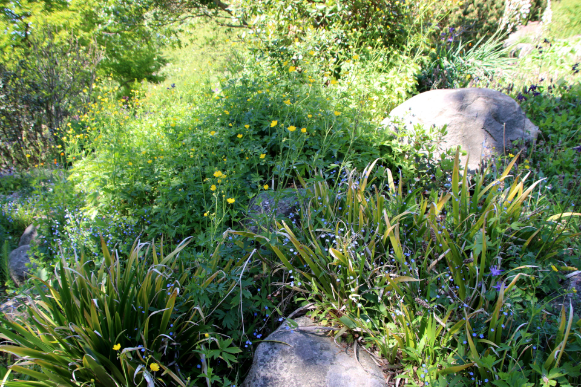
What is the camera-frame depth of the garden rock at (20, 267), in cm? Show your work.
Opposite edges: (20, 246), (18, 285)
Real span parallel to the image plane ~ 37.6 cm
Apparent span = sqrt((20 - 18)**2 + (285 - 246)**2) = 39 px
Focal length ~ 330 px
Distance from the camera = focal length * real span / apparent span = 330 * 37.6 / 39 = 318.2 cm
